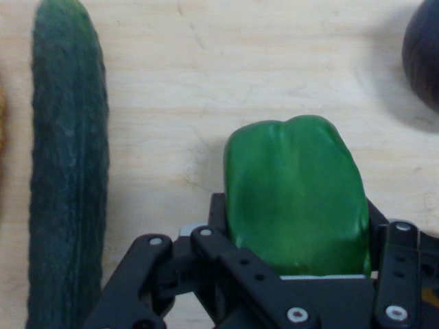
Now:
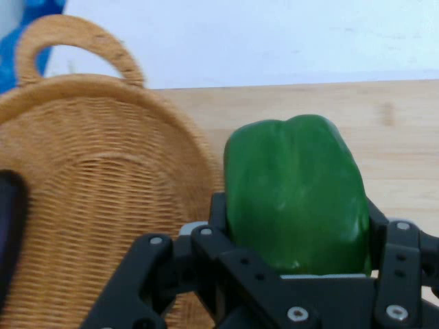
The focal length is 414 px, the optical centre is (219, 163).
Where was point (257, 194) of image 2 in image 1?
moved
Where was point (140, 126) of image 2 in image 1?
out of view
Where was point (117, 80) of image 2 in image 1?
out of view
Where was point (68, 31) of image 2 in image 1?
out of view
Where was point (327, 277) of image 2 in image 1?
on the gripper
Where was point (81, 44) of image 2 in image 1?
out of view
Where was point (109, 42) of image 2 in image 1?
out of view
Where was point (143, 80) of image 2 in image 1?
out of view
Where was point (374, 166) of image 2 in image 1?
[234, 53]
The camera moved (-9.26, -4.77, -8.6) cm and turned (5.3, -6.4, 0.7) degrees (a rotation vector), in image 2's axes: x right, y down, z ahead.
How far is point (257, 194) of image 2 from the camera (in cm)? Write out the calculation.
Same point in image 1: it moved, so can't triangulate
Depth by eye ≈ 15.9 cm
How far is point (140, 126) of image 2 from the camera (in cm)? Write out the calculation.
Same point in image 1: out of view, so can't triangulate
Depth by eye ≈ 36.2 cm
